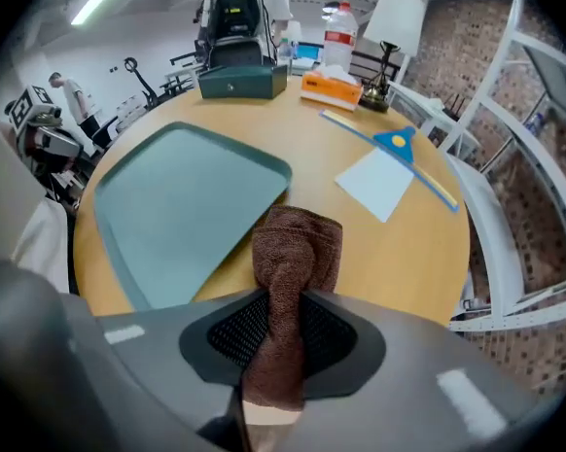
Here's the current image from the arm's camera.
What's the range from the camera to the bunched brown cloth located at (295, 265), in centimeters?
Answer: Close to 11.2 cm.
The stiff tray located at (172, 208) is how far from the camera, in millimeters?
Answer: The depth is 168 mm.
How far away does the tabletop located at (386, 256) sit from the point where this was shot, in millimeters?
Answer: Looks like 142 mm.
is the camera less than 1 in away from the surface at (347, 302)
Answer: No.
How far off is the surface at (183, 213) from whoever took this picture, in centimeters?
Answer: It's about 16.4 cm away.
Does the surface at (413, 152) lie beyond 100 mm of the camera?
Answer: Yes.
